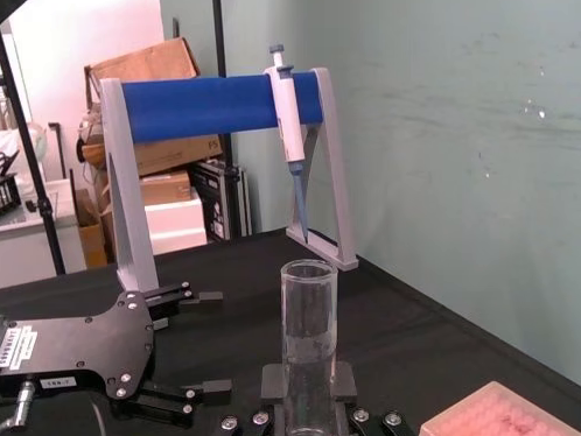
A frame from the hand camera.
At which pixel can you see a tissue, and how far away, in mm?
Not in this picture.
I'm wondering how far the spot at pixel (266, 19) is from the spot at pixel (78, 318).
1261 mm.
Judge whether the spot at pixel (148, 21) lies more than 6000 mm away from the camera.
No.
